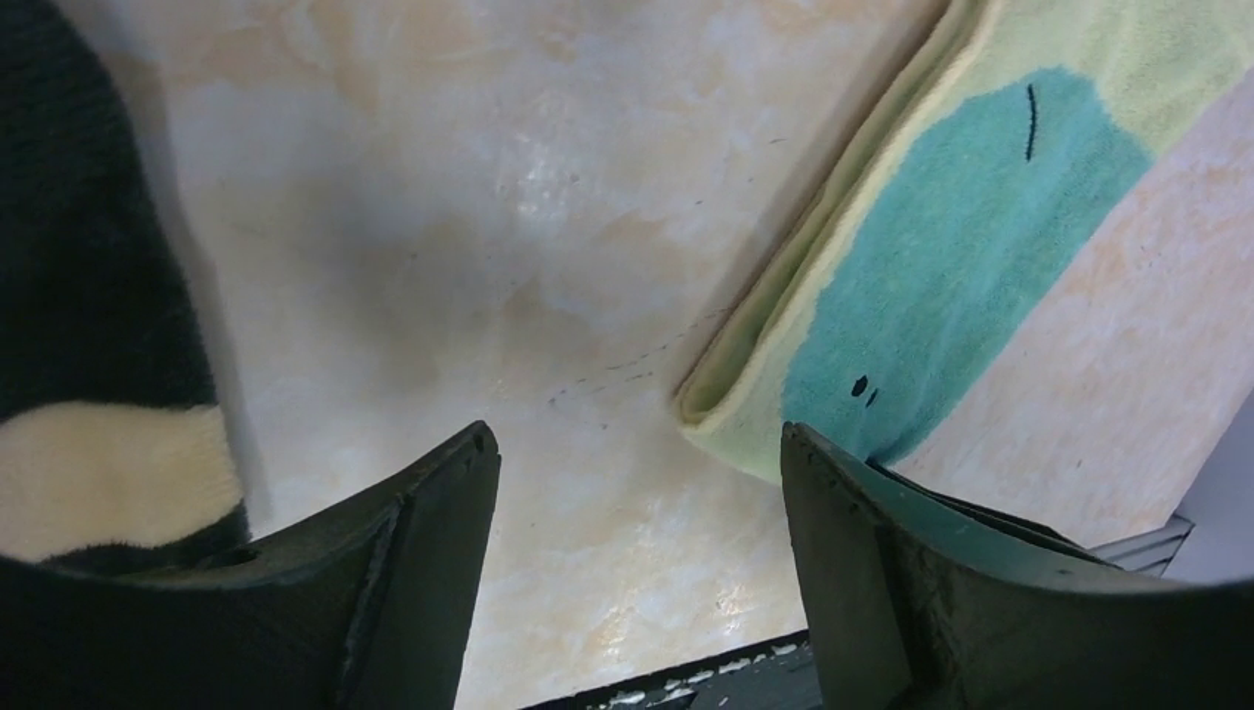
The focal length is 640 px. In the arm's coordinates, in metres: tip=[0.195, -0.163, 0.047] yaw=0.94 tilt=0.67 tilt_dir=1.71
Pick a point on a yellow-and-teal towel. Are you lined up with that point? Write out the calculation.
Yellow-and-teal towel: pixel (1052, 89)
Spot straight below the gripper: (567, 373)
Gap right in the picture: about 0.171 m
Gap up in the picture: about 0.074 m
Picture right, in the arm's axes = (cos(yaw), sin(yaw)) = (cos(0.94), sin(0.94)) = (0.590, 0.808)
Picture up, in the arm's axes = (-sin(yaw), cos(yaw)) = (-0.808, 0.590)
Move = gap right * picture right + gap up * picture up = 0.171 * (0.590, 0.808) + 0.074 * (-0.808, 0.590) = (0.041, 0.182) m
Target = tip + move = (0.195, -0.163) + (0.041, 0.182) = (0.236, 0.019) m
Length of the move = sqrt(0.041^2 + 0.182^2) = 0.187 m
Lined up (within 0.02 m)? 0.187 >= 0.02, so no
